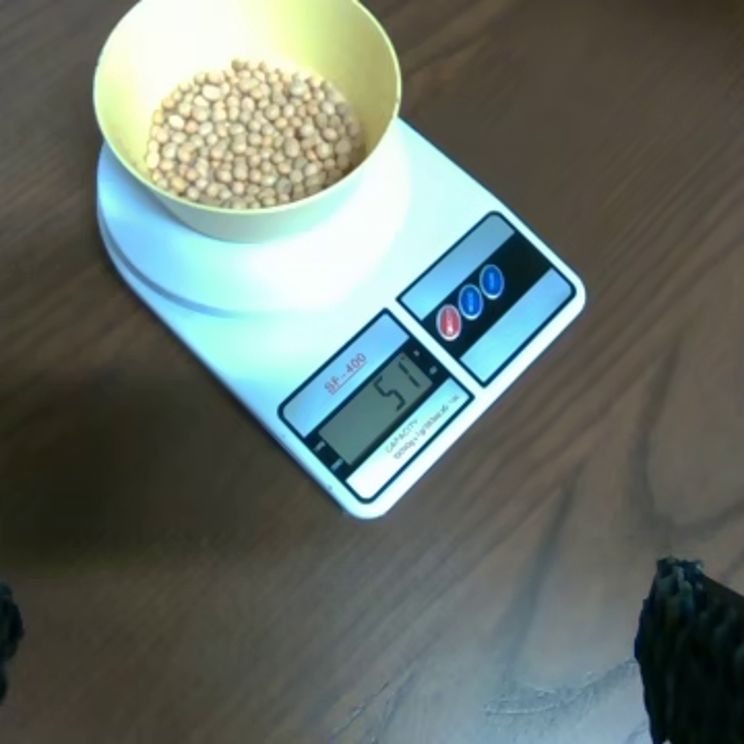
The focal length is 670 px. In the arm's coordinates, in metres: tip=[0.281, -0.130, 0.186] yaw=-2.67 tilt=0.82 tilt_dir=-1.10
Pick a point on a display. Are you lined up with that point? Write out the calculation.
Display: pixel (385, 399)
Going straight down, the gripper lands at: (326, 622)
Error right in the picture: about 0.023 m
Error up in the picture: about 0.089 m
Picture right, in the arm's axes = (cos(yaw), sin(yaw)) = (cos(-2.67), sin(-2.67)) = (-0.891, -0.454)
Picture up, in the arm's axes = (-sin(yaw), cos(yaw)) = (0.454, -0.891)
Move = error right * picture right + error up * picture up = 0.023 * (-0.891, -0.454) + 0.089 * (0.454, -0.891) = (0.020, -0.090) m
Goal = tip + move = (0.281, -0.130) + (0.020, -0.090) = (0.301, -0.220) m
Distance to move = sqrt(0.020^2 + (-0.090)^2) = 0.092 m
Lined up (within 0.02 m)? 0.092 >= 0.02, so no
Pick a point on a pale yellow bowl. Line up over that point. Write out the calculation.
Pale yellow bowl: pixel (178, 38)
Going straight down, the gripper lands at: (326, 622)
Error right in the picture: about -0.068 m
Error up in the picture: about 0.234 m
Picture right, in the arm's axes = (cos(yaw), sin(yaw)) = (cos(-2.67), sin(-2.67)) = (-0.891, -0.454)
Picture up, in the arm's axes = (-sin(yaw), cos(yaw)) = (0.454, -0.891)
Move = error right * picture right + error up * picture up = -0.068 * (-0.891, -0.454) + 0.234 * (0.454, -0.891) = (0.167, -0.178) m
Goal = tip + move = (0.281, -0.130) + (0.167, -0.178) = (0.448, -0.308) m
Distance to move = sqrt(0.167^2 + (-0.178)^2) = 0.244 m
Lined up before the move (within 0.02 m)? 0.244 >= 0.02, so no
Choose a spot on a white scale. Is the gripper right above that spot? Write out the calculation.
White scale: pixel (366, 323)
Going straight down, the gripper lands at: (326, 622)
Error right in the picture: about 0.015 m
Error up in the picture: about 0.122 m
Picture right, in the arm's axes = (cos(yaw), sin(yaw)) = (cos(-2.67), sin(-2.67)) = (-0.891, -0.454)
Picture up, in the arm's axes = (-sin(yaw), cos(yaw)) = (0.454, -0.891)
Move = error right * picture right + error up * picture up = 0.015 * (-0.891, -0.454) + 0.122 * (0.454, -0.891) = (0.042, -0.116) m
Goal = tip + move = (0.281, -0.130) + (0.042, -0.116) = (0.323, -0.246) m
Distance to move = sqrt(0.042^2 + (-0.116)^2) = 0.123 m
Lined up (within 0.02 m)? 0.123 >= 0.02, so no
